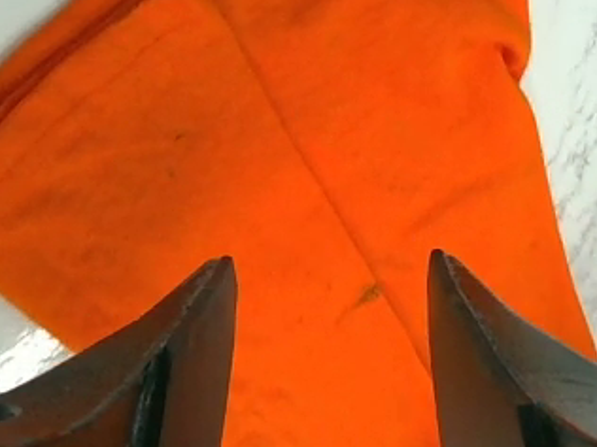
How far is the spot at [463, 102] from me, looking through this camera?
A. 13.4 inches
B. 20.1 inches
A
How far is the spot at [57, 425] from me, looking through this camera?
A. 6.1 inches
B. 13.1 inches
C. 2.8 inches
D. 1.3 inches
C
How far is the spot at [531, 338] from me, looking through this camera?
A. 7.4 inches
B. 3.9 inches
B
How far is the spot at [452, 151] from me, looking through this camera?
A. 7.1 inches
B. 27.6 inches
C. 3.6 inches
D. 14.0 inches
D
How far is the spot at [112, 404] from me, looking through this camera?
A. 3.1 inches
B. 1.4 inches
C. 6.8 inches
A
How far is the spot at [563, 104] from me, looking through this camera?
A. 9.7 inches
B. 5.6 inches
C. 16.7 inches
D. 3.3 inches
C
